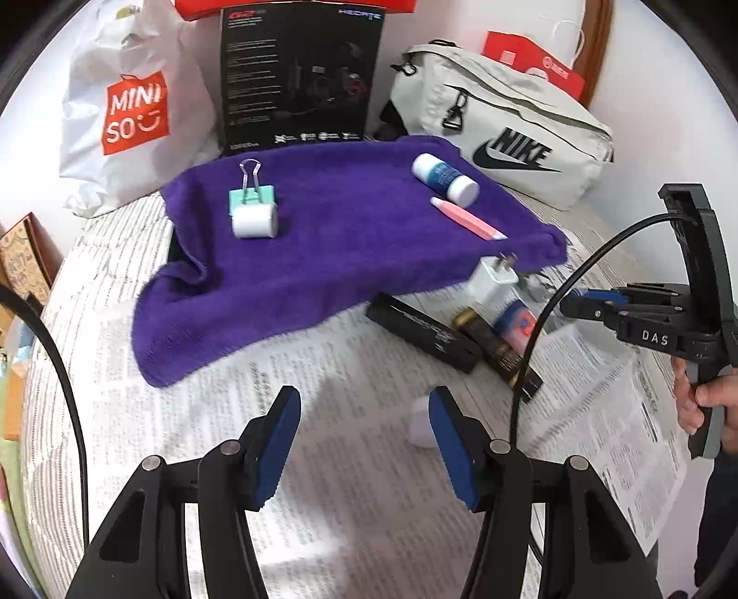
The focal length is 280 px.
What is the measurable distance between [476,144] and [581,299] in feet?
0.88

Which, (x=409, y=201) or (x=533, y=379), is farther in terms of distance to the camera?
(x=409, y=201)

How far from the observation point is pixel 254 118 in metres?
0.29

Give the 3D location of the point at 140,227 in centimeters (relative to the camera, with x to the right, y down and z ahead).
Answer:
(-24.5, -10.2, 22.5)

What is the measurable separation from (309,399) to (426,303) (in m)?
0.11

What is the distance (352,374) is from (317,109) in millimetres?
361

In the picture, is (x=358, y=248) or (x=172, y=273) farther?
(x=358, y=248)

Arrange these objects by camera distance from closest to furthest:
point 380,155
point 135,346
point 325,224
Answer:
point 135,346 → point 325,224 → point 380,155

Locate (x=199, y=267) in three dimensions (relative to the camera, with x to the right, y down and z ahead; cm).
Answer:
(-11.4, -3.7, 17.1)

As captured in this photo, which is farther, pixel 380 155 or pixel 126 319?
pixel 380 155

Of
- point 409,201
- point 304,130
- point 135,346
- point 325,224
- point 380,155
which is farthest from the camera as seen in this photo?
point 304,130

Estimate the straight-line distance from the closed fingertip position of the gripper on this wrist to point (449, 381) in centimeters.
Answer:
6.5

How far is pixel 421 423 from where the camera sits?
0.15m

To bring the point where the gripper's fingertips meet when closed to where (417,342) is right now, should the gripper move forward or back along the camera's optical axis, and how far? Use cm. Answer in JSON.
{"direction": "forward", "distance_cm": 4.3}

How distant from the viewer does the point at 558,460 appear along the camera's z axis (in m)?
0.14

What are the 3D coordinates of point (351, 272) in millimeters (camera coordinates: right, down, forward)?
(-8, -28, 163)

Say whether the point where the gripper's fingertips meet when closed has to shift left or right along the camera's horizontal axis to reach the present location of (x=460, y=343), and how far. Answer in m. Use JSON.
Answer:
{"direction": "right", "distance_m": 0.061}

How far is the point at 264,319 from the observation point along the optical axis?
0.519 feet

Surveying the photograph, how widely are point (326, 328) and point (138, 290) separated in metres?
0.17

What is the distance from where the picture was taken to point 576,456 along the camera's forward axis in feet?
0.20

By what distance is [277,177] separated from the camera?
0.27 metres

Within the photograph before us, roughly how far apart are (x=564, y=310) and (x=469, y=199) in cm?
15.9

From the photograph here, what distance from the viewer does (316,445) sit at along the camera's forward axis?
136mm

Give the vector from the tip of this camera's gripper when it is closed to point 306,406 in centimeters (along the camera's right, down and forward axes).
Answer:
(-3.2, 1.3, 1.9)

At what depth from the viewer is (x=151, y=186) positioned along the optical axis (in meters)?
0.25

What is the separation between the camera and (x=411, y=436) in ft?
0.47

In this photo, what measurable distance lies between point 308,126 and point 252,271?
27.4 centimetres
